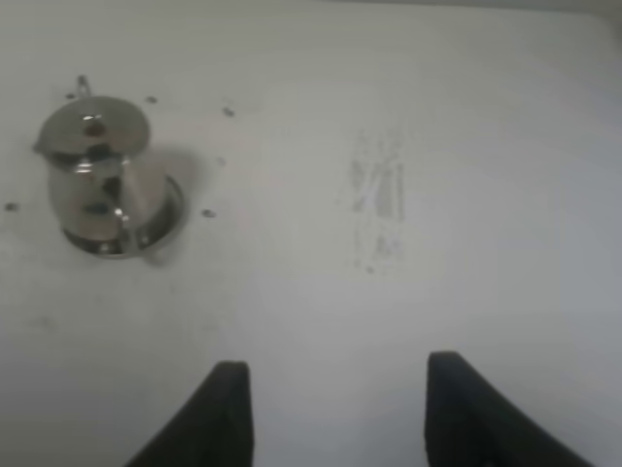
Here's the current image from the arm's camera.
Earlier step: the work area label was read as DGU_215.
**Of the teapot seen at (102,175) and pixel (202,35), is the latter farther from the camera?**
Yep.

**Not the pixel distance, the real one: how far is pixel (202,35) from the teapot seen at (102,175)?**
32.3 cm.

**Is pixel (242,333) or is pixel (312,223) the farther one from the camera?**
Pixel (312,223).

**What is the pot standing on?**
It is standing on a plain, pale surface with some marks on it.

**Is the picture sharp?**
No, it's rather blurry.

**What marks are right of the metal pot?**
There is a patch of faint grey scuffs and streaks.

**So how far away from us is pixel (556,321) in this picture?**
42.1 cm.

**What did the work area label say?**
The work area label said DGU_215.

